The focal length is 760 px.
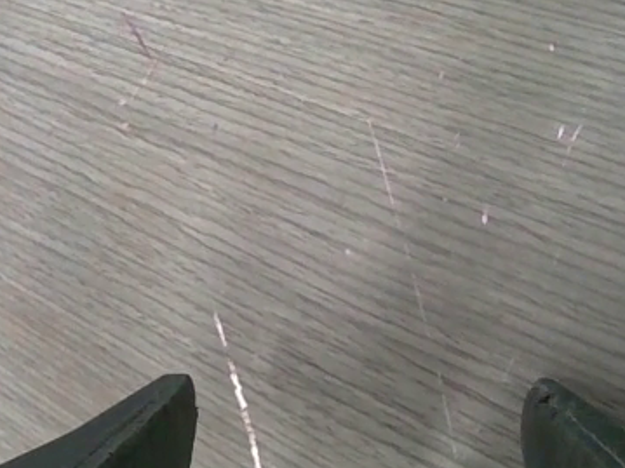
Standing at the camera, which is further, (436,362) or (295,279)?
(295,279)

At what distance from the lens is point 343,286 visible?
172 mm

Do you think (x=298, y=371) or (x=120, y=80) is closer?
(x=298, y=371)

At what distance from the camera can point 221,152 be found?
192mm

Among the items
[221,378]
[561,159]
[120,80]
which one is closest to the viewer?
[561,159]

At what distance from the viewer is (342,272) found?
0.172 m

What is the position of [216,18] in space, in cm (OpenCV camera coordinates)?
(-2.3, -5.3, 19.6)

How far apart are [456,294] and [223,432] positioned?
0.233 ft

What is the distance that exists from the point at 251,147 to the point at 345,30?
3.6 centimetres

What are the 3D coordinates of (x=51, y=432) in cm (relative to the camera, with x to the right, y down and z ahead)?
(-7.6, 5.8, 22.1)

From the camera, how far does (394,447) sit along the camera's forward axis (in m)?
0.162

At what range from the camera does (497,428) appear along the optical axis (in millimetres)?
150

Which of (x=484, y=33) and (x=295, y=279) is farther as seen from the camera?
(x=295, y=279)

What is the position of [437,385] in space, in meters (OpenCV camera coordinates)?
(0.027, 0.032, 0.158)

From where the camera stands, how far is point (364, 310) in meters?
0.168

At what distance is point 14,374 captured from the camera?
230 mm

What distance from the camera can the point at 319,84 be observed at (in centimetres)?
17.8

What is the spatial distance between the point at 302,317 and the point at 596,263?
2.69 inches

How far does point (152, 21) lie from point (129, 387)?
9.7cm

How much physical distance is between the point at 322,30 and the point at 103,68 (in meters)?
0.070

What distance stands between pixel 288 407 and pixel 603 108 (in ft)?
0.315

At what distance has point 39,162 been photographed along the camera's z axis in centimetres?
22.8

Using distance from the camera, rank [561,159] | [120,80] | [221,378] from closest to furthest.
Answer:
[561,159] < [221,378] < [120,80]
